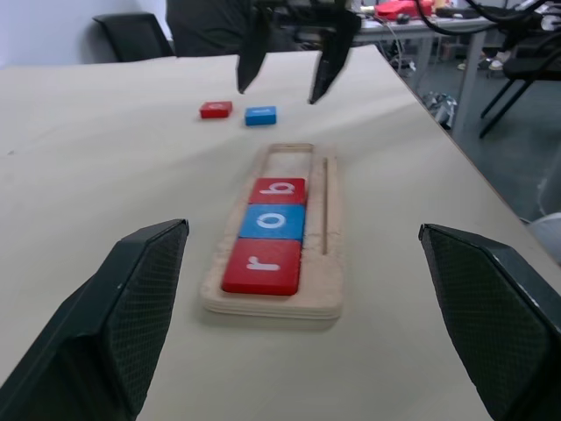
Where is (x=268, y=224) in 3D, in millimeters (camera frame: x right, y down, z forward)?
(-5, 4, 167)

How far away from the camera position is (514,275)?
0.07m

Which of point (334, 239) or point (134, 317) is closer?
point (134, 317)

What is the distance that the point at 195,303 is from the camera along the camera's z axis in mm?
144

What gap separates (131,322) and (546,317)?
72 millimetres

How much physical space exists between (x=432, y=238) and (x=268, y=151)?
0.18 metres

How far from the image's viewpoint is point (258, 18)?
0.873 ft

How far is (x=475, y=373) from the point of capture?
74 mm

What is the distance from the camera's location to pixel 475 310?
0.242 ft

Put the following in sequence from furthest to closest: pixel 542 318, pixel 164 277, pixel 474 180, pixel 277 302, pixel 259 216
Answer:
pixel 474 180 → pixel 259 216 → pixel 277 302 → pixel 164 277 → pixel 542 318

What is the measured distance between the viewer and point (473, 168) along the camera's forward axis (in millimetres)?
233

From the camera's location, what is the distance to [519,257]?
7.0cm

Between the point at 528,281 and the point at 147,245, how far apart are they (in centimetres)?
7.5

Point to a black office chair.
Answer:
(132, 36)

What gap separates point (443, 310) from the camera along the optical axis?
9.0 cm

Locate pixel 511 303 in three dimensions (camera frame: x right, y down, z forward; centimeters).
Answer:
(4.3, 1.6, 6.4)

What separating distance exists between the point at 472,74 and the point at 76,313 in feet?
5.14

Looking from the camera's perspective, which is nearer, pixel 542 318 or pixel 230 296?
pixel 542 318
